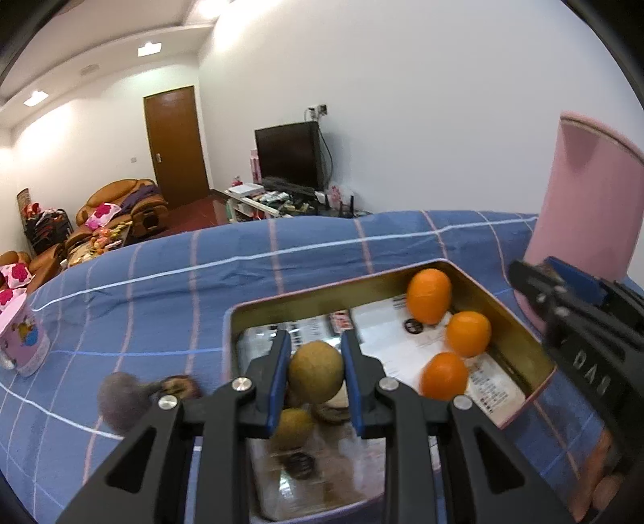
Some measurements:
Going straight from the open tin at pixel 519,355 to the dark brown fruit at pixel 179,387 covers 25.3 cm.
In camera coordinates, the open tin at pixel 519,355 has a depth of 13.3 cm.
Measured from the camera, the round tan-yellow fruit at pixel 316,371 is 9.8 cm away.
The nearer to the camera, of the spot at 257,97 and the spot at 288,455, is the spot at 288,455.
